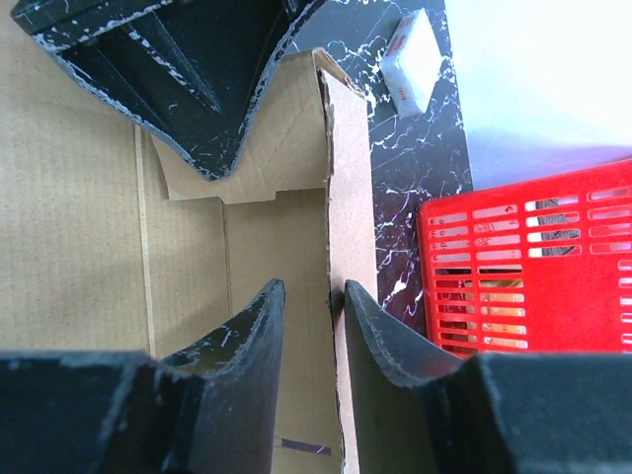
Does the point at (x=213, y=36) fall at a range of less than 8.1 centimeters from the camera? No
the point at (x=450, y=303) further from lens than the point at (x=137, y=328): Yes
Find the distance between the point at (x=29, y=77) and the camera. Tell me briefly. 15 centimeters, roughly.
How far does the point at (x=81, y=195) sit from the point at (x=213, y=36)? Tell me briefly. 9 centimeters
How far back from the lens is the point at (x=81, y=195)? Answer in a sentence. The depth is 16 centimeters.
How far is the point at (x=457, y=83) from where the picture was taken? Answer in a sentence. The point at (x=457, y=83) sits about 62 centimeters away.
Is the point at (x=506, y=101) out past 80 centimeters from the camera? No
